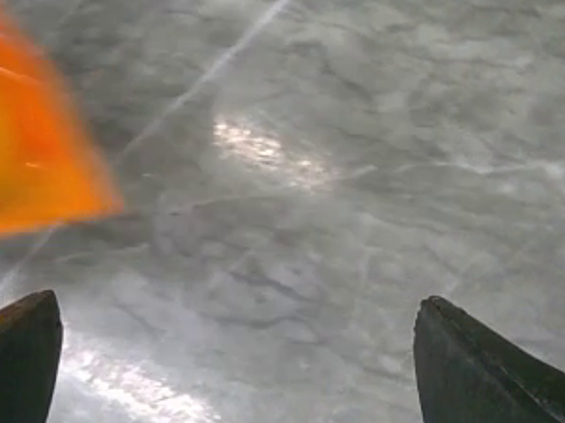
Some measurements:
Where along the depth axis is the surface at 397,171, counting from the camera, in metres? Maybe 0.311 metres.
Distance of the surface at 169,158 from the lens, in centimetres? Roughly 33.4 centimetres.
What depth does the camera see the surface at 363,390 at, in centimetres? I'd say 30.2 centimetres.
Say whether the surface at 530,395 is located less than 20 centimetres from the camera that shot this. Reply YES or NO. YES
